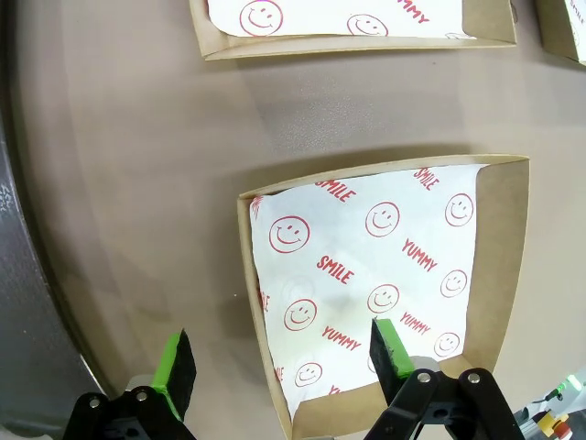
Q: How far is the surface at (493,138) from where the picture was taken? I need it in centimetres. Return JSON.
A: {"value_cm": 15.3}
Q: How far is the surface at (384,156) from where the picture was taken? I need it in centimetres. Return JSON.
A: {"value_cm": 14.7}
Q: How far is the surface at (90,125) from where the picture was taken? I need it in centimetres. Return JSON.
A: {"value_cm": 12.4}
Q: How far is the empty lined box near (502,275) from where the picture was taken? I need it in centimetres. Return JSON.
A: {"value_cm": 15.5}
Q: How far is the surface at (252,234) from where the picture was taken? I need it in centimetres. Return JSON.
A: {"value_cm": 13.9}
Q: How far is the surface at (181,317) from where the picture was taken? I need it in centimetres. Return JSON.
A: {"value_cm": 15.8}
